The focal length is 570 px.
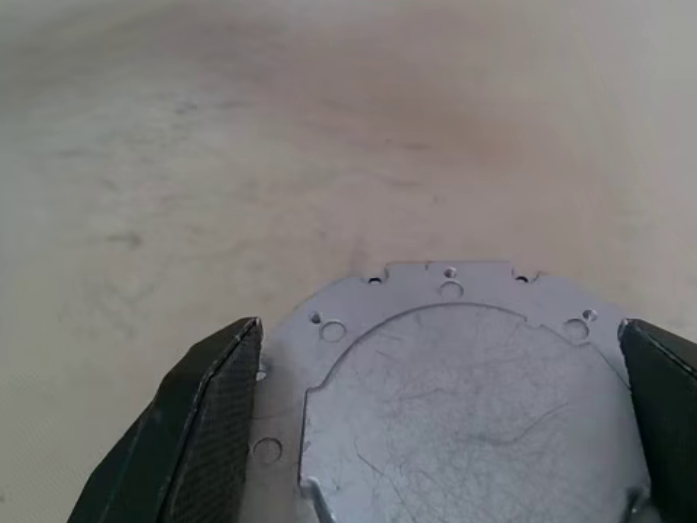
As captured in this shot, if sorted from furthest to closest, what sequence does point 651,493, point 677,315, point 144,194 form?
point 144,194
point 677,315
point 651,493

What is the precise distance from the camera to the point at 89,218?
190 millimetres

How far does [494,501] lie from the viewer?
0.275ft

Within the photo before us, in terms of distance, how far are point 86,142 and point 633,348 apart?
0.194m

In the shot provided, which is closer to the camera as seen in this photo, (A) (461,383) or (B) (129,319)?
(A) (461,383)

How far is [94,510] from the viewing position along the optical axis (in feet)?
0.213

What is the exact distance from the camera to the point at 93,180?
0.656 feet

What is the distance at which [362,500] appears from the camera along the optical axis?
0.086m

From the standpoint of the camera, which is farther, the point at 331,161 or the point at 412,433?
the point at 331,161

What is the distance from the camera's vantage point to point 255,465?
93mm

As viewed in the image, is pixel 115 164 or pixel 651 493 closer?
pixel 651 493

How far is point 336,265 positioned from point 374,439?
0.270 ft

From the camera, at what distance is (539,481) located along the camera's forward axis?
8.5 cm

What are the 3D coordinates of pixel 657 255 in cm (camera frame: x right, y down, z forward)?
(8.9, -0.2, 15.9)

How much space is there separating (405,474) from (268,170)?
0.129 meters

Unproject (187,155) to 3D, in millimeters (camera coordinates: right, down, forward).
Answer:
(-56, -37, 202)

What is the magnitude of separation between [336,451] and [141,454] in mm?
32

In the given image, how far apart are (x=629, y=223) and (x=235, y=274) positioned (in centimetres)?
11.9

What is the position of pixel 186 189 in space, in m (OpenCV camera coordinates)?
(-0.054, -0.024, 0.193)

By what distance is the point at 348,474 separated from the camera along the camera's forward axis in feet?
0.290

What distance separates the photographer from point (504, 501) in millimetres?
84

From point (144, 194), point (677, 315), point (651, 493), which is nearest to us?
point (651, 493)

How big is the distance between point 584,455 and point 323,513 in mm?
41
